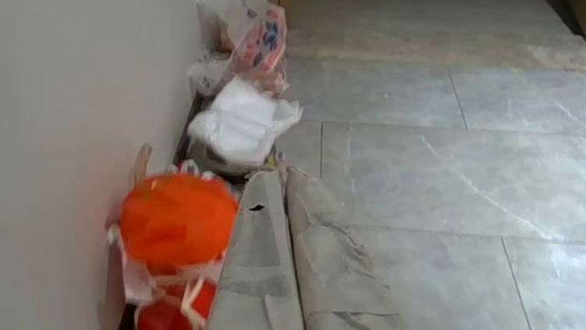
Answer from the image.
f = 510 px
- How far from the camera would you say the point at (552, 275) is in m? Leave out the unit.
= 1.09
- Which is closer: the point at (186, 1), the point at (126, 201)?
= point at (126, 201)
- Work out how far the point at (47, 65) is from the camera's viewpoint. Report lengths in m. Leave out the unit.
= 0.59
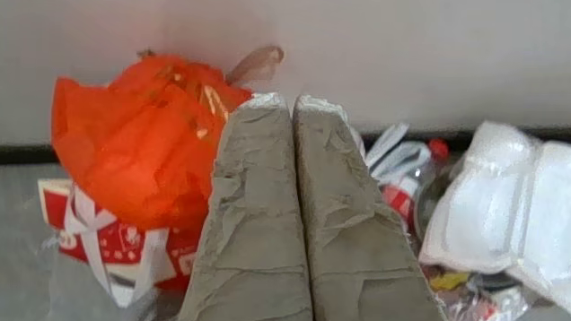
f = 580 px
- How far from the camera would you say the point at (5, 134) is in m? Leave out the unit.
= 0.83
- Which is closer: the point at (317, 23), the point at (46, 285)?
= point at (317, 23)
- Work out how far the point at (67, 278) is from the camera's viewpoint. Report lengths in m. Leave out the unit.
= 0.80
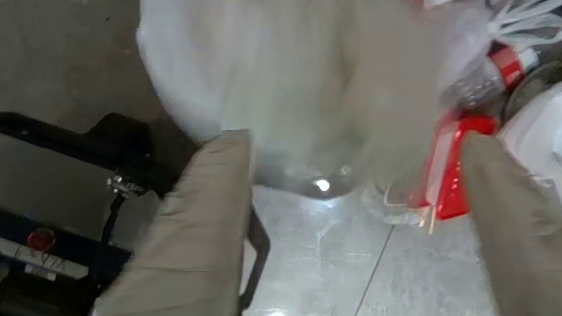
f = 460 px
- How far from the camera would you say the point at (56, 28) is in m? Leave out the unit.
= 0.78
- Which is closer: the point at (538, 114), the point at (20, 36)?
= point at (538, 114)
- Work out how far the point at (445, 137) is from the camera's viewpoint. Report lengths in m. Leave out the unit.
= 0.66
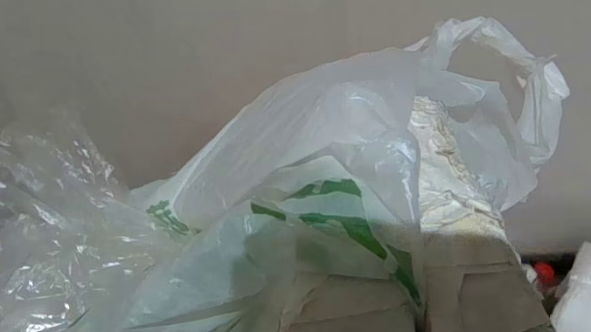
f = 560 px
- How far from the camera would you say the point at (412, 21) is in m? Leave out the unit.
= 0.58
- Work out how far the point at (203, 71) is from the camera's viewpoint. Report lengths in m. Leave out the unit.
= 0.65
